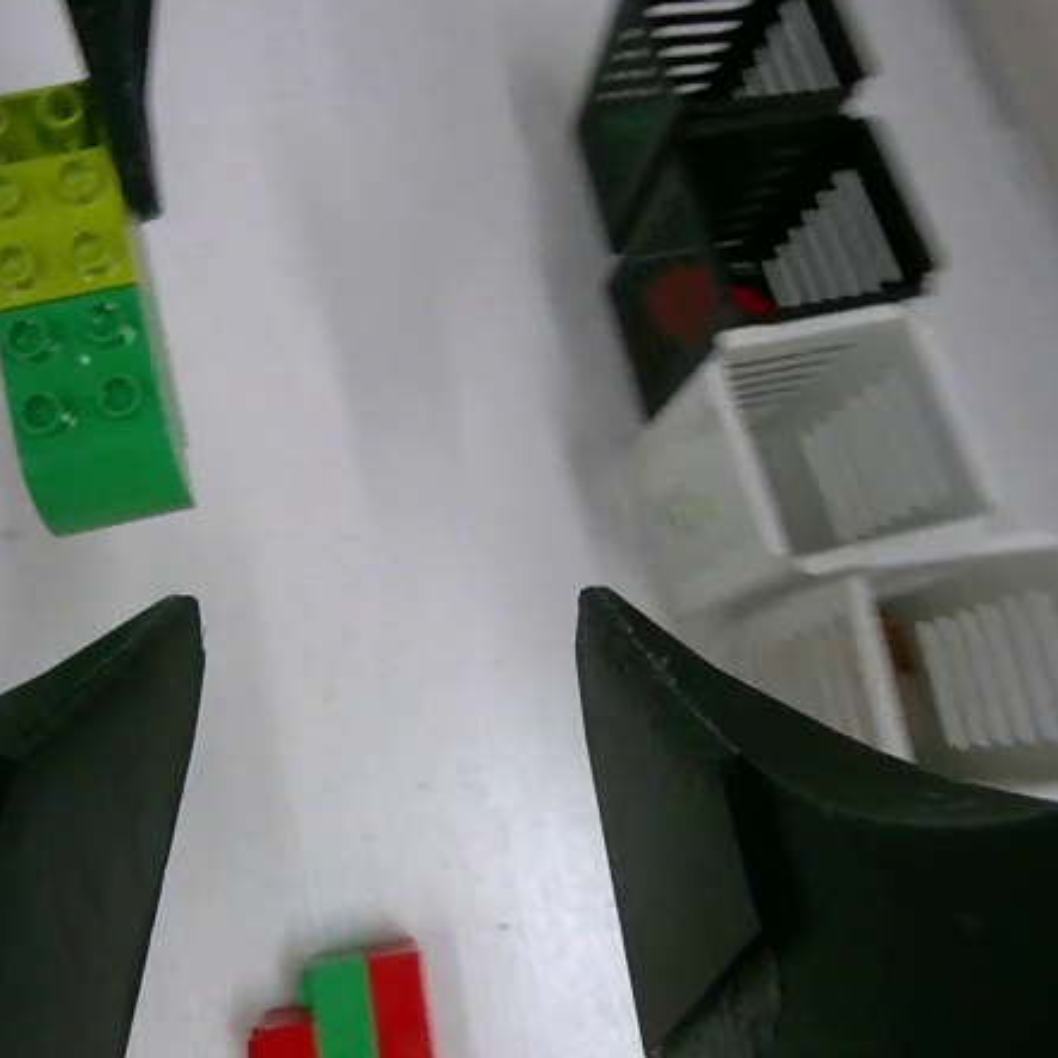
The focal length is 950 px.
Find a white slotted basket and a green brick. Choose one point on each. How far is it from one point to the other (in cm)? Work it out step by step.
White slotted basket: at (808, 457), depth: about 40.8 cm
Green brick: at (335, 987), depth: about 31.7 cm
Gap in the image plane: about 26.8 cm
Depth gap = 40.8 - 31.7 = 9.1 cm
Total distance = sqrt(gap in the image plane^2 + depth gap^2) = sqrt(26.8^2 + 9.1^2) = 28.3 cm
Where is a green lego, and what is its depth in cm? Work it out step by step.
Position in the image: (80, 357)
Opposite edges: (69, 297), (117, 521)
Size in the image = sqrt((117 - 69)^2 + (521 - 297)^2) = 229 px
True size: about 4.9 cm
Distance from the camera = focal length * true size / size in the image = 950 * 4.9 / 229 = 20.3 cm
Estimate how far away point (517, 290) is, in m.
0.44
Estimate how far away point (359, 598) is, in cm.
39.0
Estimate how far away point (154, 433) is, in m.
0.20
